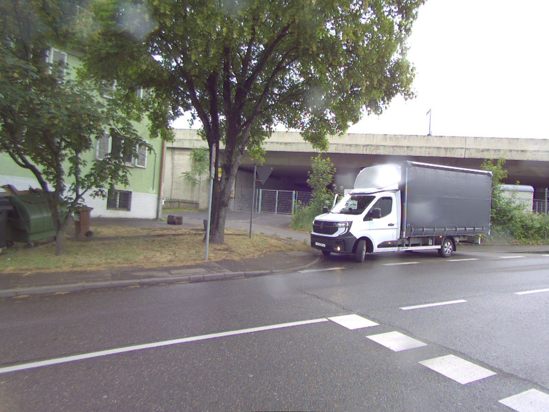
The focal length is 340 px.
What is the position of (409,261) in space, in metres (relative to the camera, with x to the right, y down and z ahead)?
(4.18, 1.64, 10.30)

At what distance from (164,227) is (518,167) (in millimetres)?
31246

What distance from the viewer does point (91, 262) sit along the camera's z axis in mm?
8303

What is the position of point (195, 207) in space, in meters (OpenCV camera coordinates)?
(-7.05, 0.11, 30.56)

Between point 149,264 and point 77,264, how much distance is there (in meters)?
1.59

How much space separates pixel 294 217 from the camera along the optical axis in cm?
2276

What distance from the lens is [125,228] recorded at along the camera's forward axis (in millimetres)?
12654

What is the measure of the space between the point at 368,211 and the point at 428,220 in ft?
8.81

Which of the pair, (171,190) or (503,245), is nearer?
(503,245)

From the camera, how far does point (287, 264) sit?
30.6 ft

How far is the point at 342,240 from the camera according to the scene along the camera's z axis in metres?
10.3

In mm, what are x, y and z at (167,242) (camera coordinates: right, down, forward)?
(-3406, 1115, 10939)

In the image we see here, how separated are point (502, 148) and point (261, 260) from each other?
27.2 m

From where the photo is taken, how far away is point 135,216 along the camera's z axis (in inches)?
693

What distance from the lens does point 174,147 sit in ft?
108

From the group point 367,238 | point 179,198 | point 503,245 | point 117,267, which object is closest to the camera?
point 117,267

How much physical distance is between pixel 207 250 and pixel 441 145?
25.2 metres

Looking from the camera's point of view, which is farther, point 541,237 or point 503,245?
point 541,237

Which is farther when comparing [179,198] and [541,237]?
[179,198]

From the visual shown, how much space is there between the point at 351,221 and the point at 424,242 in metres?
3.85

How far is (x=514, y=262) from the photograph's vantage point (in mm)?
10620

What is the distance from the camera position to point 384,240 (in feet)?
36.3

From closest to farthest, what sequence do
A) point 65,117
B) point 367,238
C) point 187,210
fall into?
1. point 65,117
2. point 367,238
3. point 187,210
